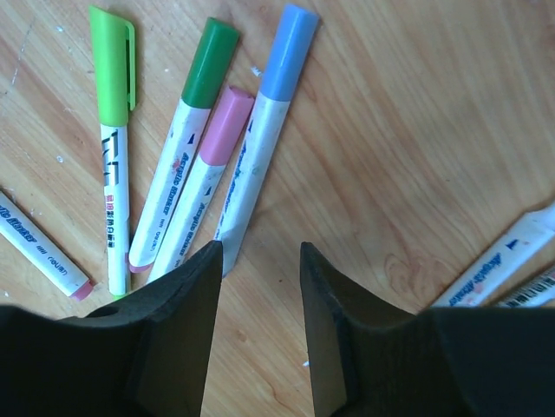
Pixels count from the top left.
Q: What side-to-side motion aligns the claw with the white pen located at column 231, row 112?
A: Left: 1 cm
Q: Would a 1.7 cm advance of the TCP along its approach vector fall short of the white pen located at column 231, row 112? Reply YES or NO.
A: YES
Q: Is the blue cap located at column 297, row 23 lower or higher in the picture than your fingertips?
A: Higher
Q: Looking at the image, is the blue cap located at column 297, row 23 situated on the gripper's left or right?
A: Right
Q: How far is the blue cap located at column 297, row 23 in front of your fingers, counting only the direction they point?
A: 4 cm
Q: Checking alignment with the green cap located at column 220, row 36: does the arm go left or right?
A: Left
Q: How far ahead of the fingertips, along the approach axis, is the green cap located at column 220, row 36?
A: 4 cm
